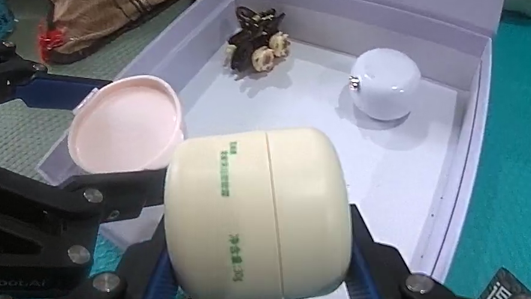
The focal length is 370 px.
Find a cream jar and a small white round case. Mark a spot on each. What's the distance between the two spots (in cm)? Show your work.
Cream jar: pixel (259, 216), depth ≈ 8.9 cm
Small white round case: pixel (386, 84), depth ≈ 22.5 cm
Difference in the image plane ≈ 9.2 cm
Depth difference = 22.5 - 8.9 = 13.6 cm
Straight-line distance = sqrt(difference in the image plane^2 + depth difference^2) = sqrt(9.2^2 + 13.6^2) = 16.4 cm
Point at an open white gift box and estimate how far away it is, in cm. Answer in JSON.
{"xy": [462, 180], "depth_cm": 16.9}
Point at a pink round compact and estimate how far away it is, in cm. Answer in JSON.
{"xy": [127, 129], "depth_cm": 16.2}
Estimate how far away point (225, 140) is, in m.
0.103
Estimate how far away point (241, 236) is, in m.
0.088
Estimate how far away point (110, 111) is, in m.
0.168
